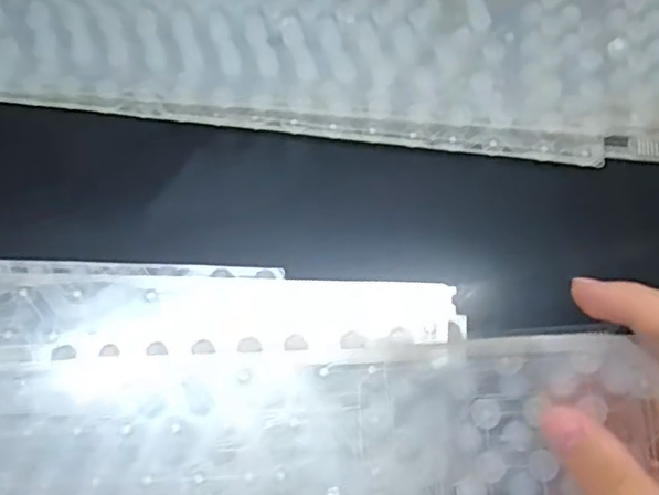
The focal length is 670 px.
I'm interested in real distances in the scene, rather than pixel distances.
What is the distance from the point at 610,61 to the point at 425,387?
18.9 cm

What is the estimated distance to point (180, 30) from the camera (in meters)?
0.356

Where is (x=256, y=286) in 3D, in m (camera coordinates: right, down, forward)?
(-0.031, 0.017, 0.292)

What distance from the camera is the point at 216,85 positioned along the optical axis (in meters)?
0.339

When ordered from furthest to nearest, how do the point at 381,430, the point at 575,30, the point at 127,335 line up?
the point at 575,30
the point at 127,335
the point at 381,430

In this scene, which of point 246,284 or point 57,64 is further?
point 57,64

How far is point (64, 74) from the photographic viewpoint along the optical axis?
0.350m

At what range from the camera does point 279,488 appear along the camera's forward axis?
252 mm

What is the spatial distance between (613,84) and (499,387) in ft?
0.543

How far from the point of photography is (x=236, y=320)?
0.930 feet

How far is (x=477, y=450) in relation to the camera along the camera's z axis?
248 mm

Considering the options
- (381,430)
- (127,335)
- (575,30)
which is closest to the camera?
(381,430)

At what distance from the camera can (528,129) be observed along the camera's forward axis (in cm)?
31.2

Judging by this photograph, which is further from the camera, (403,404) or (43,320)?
(43,320)

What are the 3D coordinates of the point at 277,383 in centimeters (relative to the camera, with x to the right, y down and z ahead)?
(-2.0, 5.4, 26.8)

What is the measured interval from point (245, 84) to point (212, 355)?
5.42 inches

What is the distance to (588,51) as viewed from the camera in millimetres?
328

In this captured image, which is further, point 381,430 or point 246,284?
point 246,284

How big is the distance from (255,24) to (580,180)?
181mm

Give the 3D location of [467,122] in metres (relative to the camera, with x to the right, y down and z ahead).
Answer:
(0.066, -0.059, 0.316)

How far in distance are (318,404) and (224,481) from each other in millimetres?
44

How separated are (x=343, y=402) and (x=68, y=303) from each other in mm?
128

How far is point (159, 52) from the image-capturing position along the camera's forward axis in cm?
35.1
